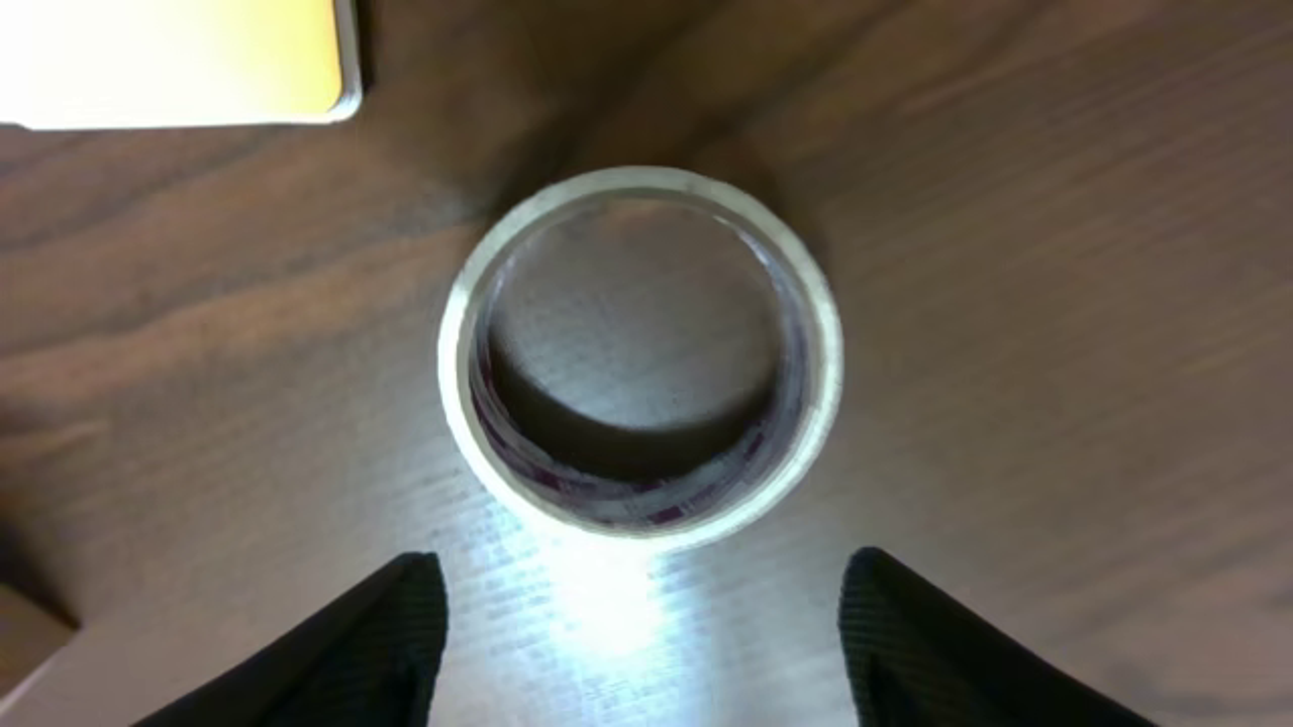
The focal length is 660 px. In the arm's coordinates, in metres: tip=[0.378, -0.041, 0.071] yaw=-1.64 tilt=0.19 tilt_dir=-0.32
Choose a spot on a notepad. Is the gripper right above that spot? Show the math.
Notepad: at (114, 63)
Where the gripper would land: (627, 415)
Gap right in the picture ≈ -0.105 m
Gap up in the picture ≈ 0.084 m
Picture right, in the arm's axes = (cos(yaw), sin(yaw)) = (cos(-1.64), sin(-1.64)) = (-0.069, -0.998)
Picture up, in the arm's axes = (-sin(yaw), cos(yaw)) = (0.998, -0.069)
Move = gap right · picture right + gap up · picture up = -0.105 · (-0.069, -0.998) + 0.084 · (0.998, -0.069) = (0.091, 0.099) m
New position = tip + move = (0.378, -0.041) + (0.091, 0.099) = (0.469, 0.058) m
Distance to move = √(0.091² + 0.099²) = 0.134 m
Lined up (within 0.02 m)? 0.134 ≥ 0.02, so no
